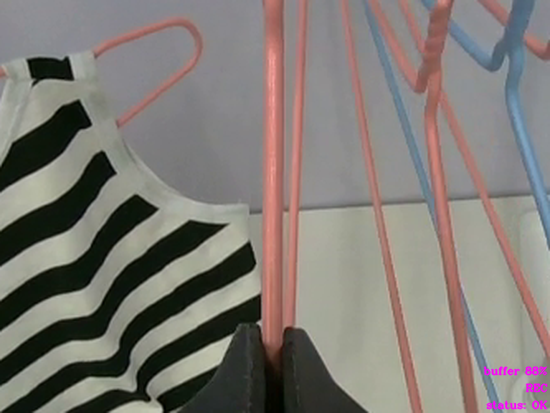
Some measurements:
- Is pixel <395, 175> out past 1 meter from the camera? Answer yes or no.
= no
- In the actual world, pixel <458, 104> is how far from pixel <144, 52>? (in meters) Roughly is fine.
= 0.26
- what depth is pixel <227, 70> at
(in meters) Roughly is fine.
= 0.54
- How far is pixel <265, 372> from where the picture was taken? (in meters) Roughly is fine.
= 0.11
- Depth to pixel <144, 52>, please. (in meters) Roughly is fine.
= 0.52
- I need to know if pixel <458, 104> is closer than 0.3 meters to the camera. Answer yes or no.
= no
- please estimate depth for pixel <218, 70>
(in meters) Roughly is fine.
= 0.54
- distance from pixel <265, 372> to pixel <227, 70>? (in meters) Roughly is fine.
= 0.45
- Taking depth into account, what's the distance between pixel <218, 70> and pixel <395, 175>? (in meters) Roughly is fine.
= 0.21
